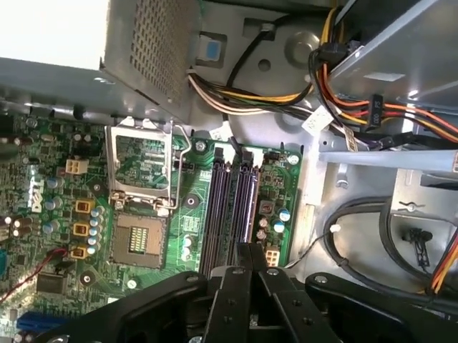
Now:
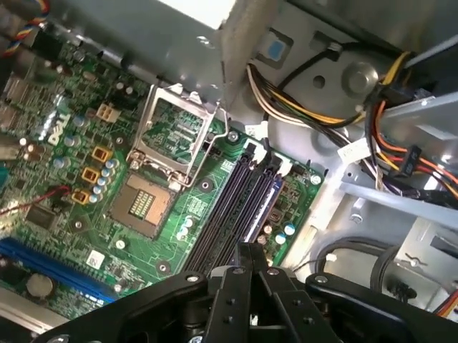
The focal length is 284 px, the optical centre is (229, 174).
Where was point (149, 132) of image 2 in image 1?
[122, 170]
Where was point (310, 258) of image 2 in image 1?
[317, 235]
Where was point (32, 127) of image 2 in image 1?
[13, 203]
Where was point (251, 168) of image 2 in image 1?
[227, 170]
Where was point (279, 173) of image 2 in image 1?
[255, 166]
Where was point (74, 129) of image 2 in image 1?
[52, 192]
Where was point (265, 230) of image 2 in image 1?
[261, 224]
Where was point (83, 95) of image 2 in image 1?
[48, 157]
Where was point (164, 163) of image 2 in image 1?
[145, 194]
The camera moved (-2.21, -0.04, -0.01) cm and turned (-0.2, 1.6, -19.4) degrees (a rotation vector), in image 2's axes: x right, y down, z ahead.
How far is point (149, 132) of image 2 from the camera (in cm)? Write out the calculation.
Match in image 1: (122, 170)
Lens distortion: small
Without the rotation = (122, 170) rotated by (0.2, -1.6, 19.4) degrees = (121, 132)
Shift in x = 121 − 149 = -28 px
Pixels from centre = 121 − 229 = -108 px
Depth = (focal length × move right − pixels from centre × move ahead) / shift = (284 × (-2.21) − (-108) × (-0.01)) / (-28) = (-627.64 − 1.08) / (-28) = -628.72 / (-28) = 22.5 cm
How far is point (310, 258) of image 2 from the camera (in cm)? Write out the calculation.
Match in image 1: (317, 235)
Lens distortion: small
Without the rotation = (317, 235) rotated by (0.2, -1.6, 19.4) degrees = (284, 258)
Shift in x = 284 − 310 = -26 px
Pixels from centre = 284 − 229 = 55 px
Depth = (focal length × move right − pixels from centre × move ahead) / shift = (284 × (-2.21) − 55 × (-0.01)) / (-26) = (-627.64 − (-0.55)) / (-26) = -627.09 / (-26) = 24.1 cm
